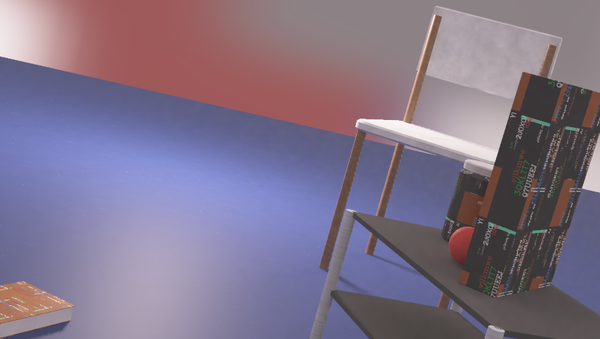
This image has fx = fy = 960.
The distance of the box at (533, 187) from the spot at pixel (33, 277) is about 1.27 meters.
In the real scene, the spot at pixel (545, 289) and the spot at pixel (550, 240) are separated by 0.08 meters, point to point.
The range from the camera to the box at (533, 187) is 1.25 meters.
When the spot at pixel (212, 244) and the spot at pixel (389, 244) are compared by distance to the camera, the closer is the spot at pixel (389, 244).
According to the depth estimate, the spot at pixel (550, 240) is 1.37 meters from the camera.
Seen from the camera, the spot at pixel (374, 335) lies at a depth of 1.43 meters.
